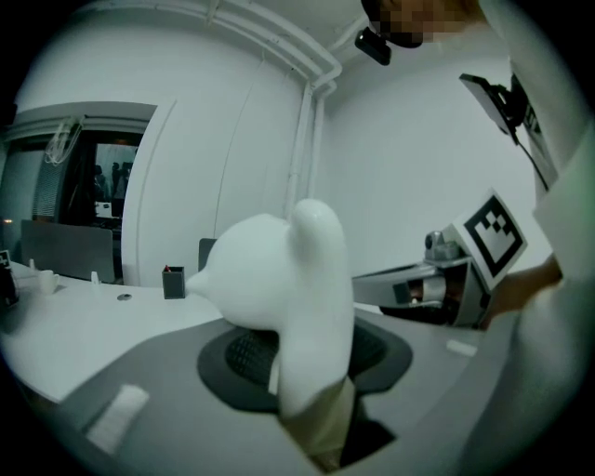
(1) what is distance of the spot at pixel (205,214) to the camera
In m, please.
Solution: around 0.755 m
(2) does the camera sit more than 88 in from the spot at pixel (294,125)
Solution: nope
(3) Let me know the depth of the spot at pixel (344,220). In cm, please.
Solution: around 108.8 cm
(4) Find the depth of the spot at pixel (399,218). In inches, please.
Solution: around 32.1 in
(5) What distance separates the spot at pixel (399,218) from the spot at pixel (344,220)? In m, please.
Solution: around 0.409 m
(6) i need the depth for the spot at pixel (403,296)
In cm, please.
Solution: around 10.7 cm
